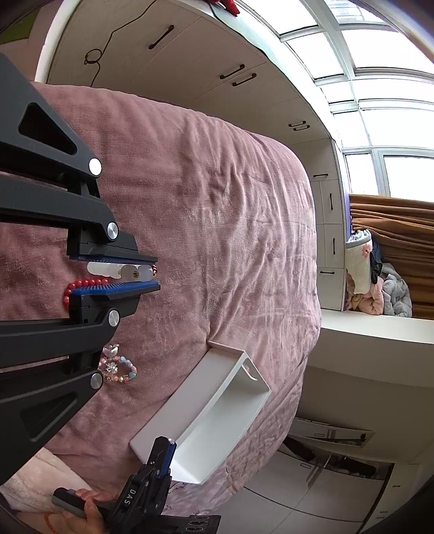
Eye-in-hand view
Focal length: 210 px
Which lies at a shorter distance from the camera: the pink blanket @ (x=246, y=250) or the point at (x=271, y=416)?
The nearer one is the pink blanket @ (x=246, y=250).
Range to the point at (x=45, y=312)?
Looks like 8 inches.
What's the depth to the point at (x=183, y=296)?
Looks like 14 inches.
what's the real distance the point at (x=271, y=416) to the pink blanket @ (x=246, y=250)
Around 32 inches, point to point.
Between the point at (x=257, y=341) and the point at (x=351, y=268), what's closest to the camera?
The point at (x=257, y=341) is nearer the lens.
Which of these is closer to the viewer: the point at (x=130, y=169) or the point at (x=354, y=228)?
The point at (x=130, y=169), it seems.
